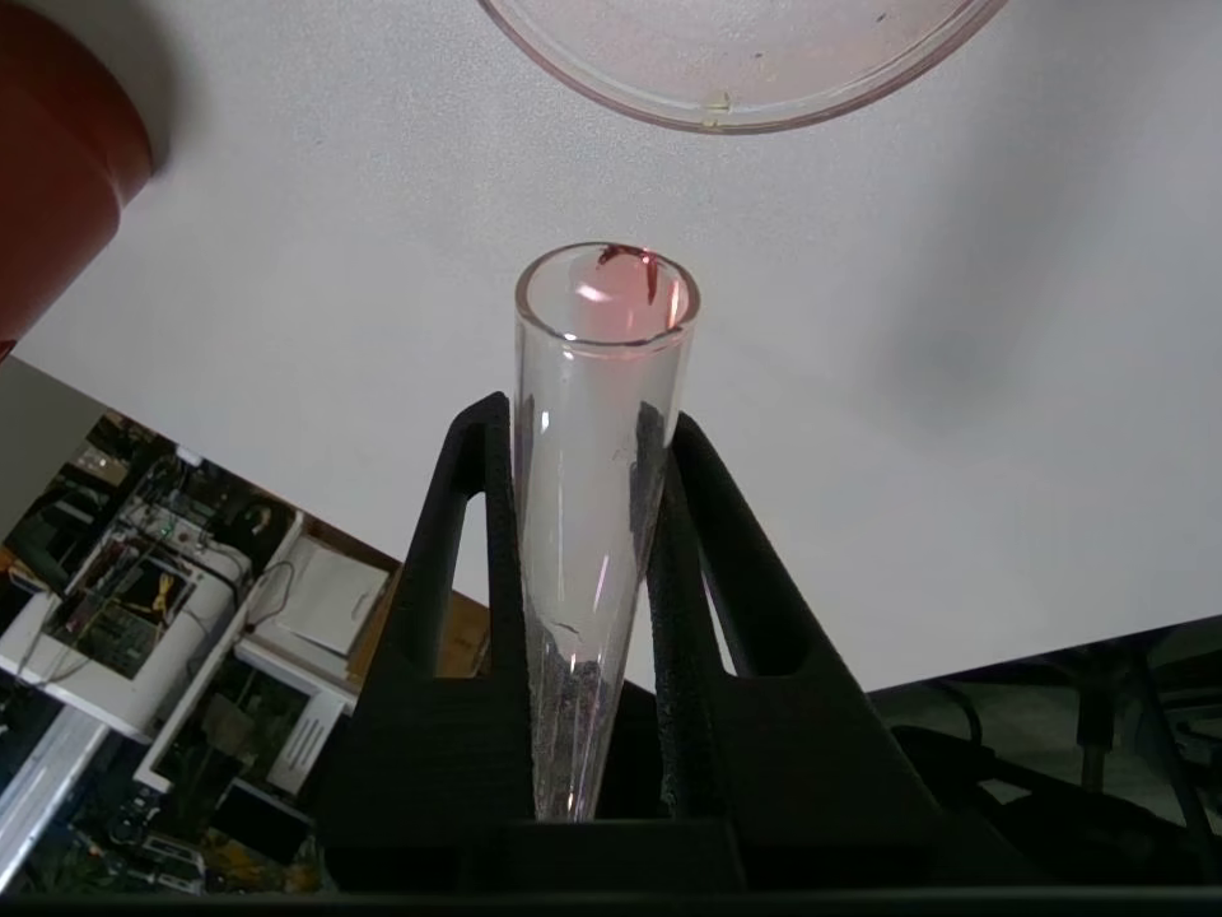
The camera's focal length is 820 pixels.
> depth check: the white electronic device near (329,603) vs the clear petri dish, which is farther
the white electronic device
